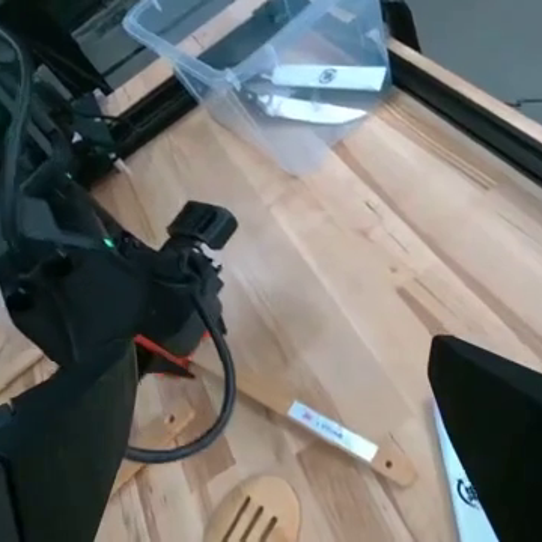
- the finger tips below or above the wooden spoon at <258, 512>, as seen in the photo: above
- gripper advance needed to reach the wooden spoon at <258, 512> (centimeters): 16
